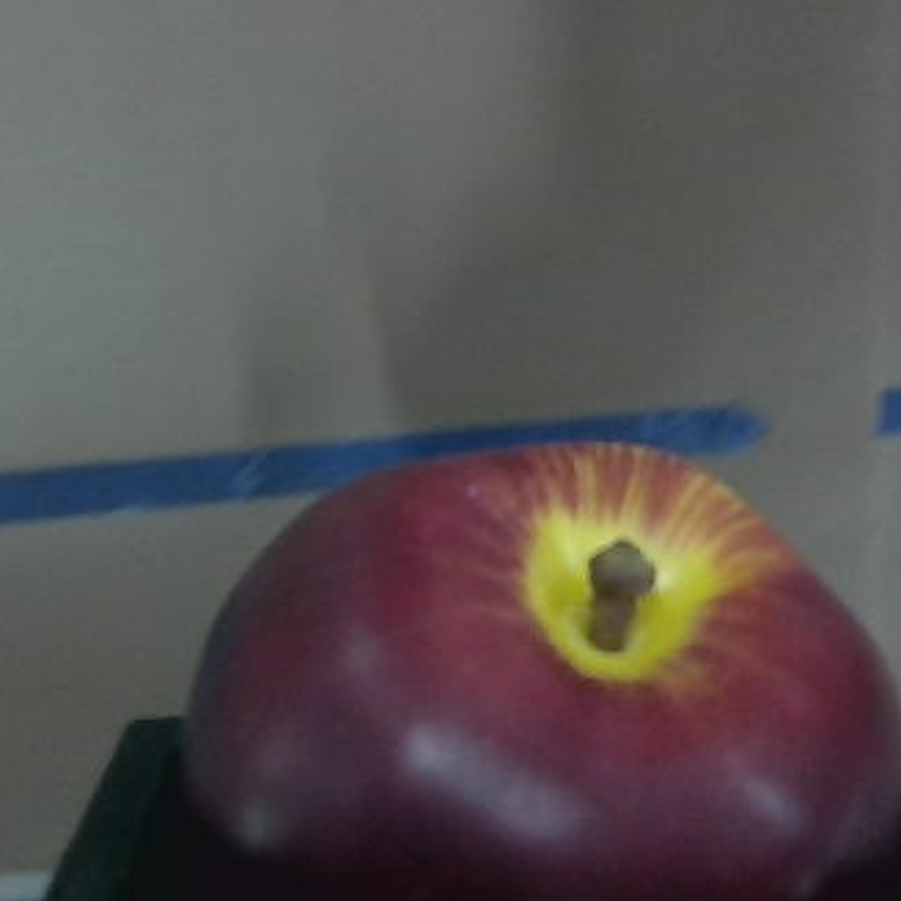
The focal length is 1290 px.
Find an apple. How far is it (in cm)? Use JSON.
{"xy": [534, 699], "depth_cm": 13.5}
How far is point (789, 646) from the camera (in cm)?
14.6
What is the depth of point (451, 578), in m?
0.145
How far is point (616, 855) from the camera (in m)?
0.127
